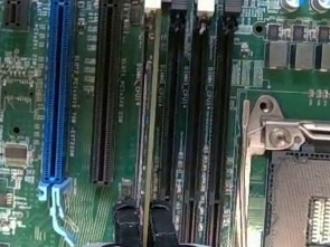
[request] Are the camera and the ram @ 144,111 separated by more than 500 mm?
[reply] nope
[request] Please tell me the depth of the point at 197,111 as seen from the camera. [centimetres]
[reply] approx. 18.8 cm
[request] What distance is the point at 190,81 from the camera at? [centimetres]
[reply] approx. 18.8 cm
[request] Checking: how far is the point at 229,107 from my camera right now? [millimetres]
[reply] approx. 190 mm
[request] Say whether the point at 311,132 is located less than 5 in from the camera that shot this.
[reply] nope
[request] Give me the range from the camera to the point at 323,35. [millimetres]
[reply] approx. 191 mm
